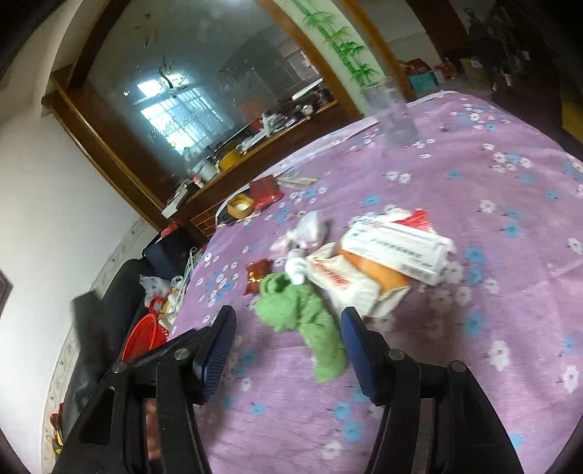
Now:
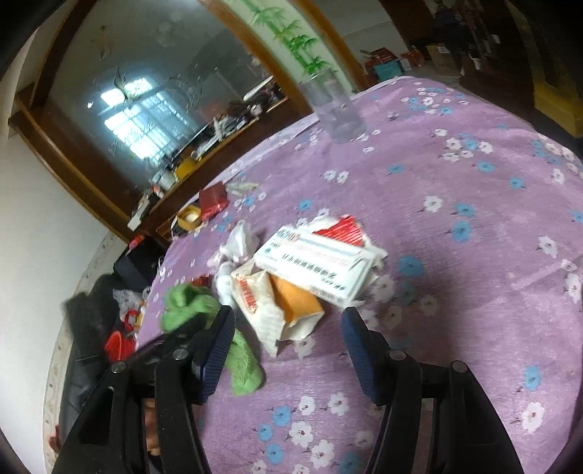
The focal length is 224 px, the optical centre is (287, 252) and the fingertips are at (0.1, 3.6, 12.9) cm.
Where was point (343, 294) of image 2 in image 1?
[430, 270]
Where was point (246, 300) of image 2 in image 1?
[332, 279]
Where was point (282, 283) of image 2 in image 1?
[369, 264]
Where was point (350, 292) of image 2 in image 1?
[435, 269]
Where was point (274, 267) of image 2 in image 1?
[364, 249]
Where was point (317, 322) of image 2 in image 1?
[402, 298]
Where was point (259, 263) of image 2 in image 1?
[347, 246]
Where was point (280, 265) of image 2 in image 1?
[370, 247]
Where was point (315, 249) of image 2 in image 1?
[398, 235]
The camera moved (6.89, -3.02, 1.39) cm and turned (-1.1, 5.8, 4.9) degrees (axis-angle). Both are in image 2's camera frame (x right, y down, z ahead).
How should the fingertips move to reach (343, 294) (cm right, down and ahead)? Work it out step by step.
Same point in image 1: (430, 270)
Lens distortion: too large to triangulate
Depth by eye ≈ 17.3 cm
Right of the camera ≈ 4.4 cm
Down from the camera ≈ 3.4 cm
From the fingertips = (right, down, depth) − fingertips = (4.4, 3.4, 17.3) − (0.1, 3.6, 12.9) = (4.3, -0.2, 4.4) cm
Between the fingers? no
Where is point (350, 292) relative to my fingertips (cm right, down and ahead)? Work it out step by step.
Same point in image 1: (435, 269)
Lens distortion: too large to triangulate
Depth by eye ≈ 17.1 cm
Right of the camera ≈ 5.0 cm
Down from the camera ≈ 3.2 cm
From the fingertips = (right, down, depth) − fingertips = (5.0, 3.2, 17.1) − (0.1, 3.6, 12.9) = (4.9, -0.4, 4.2) cm
Between the fingers? no
